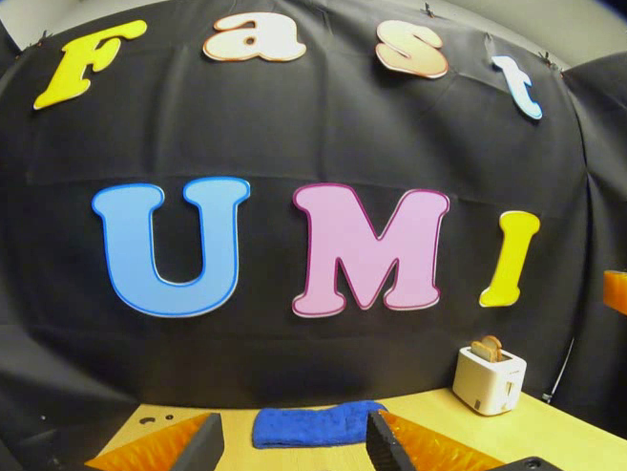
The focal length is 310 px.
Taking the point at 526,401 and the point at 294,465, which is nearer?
the point at 294,465

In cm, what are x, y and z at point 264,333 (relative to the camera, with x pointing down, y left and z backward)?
(24.2, 10.7, -64.1)

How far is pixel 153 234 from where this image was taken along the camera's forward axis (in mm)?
580

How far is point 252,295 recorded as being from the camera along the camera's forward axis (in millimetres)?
630

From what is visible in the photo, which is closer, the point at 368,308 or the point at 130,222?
the point at 130,222

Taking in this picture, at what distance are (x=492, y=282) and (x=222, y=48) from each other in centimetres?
97.3

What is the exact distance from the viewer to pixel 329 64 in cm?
64.9

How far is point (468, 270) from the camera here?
2.356ft

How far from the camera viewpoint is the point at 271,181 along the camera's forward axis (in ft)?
2.048

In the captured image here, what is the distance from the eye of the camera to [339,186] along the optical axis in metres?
0.646

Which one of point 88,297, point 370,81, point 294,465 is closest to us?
point 294,465

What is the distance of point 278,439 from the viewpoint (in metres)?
0.532

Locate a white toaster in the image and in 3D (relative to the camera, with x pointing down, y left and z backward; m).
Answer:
[489, 378], at (0.386, -0.449, -0.606)

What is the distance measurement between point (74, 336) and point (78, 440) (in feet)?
1.268

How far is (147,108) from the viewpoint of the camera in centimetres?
57.9

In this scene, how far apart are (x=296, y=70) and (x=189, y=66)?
0.255 meters

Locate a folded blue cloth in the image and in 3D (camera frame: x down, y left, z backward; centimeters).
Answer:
[316, 426], at (49.3, -1.0, -58.7)

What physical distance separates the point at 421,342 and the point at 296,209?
48.4 centimetres

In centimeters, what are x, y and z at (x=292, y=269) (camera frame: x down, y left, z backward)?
(8.0, 4.4, -63.8)
